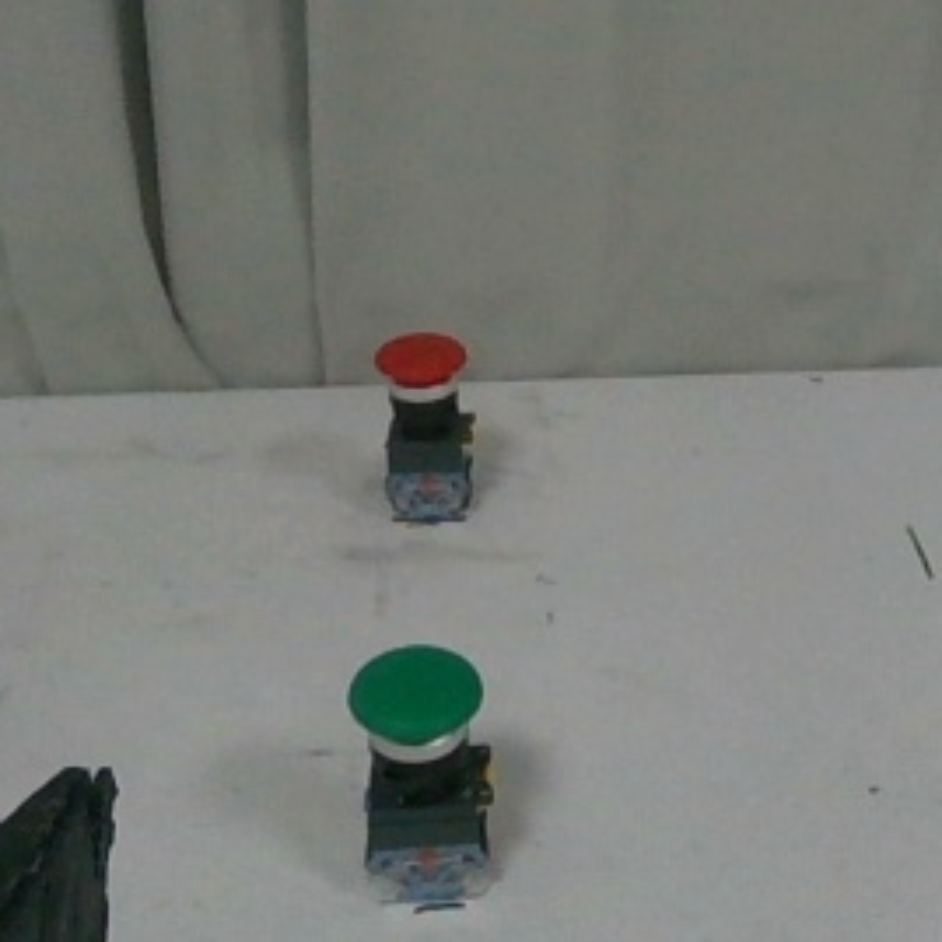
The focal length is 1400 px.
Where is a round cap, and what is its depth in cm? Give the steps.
Position in the image: (418, 691)
Endpoints: (372, 739), (456, 654)
Apparent size = √((456 − 372)² + (739 − 654)²) = 120 px
Actual size ≈ 3.6 cm
Distance = focal length × actual size / apparent size = 1400 × 3.6 / 120 = 42.0 cm
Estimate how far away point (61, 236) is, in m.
0.652
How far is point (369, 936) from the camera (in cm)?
41.6
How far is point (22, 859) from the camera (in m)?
0.086
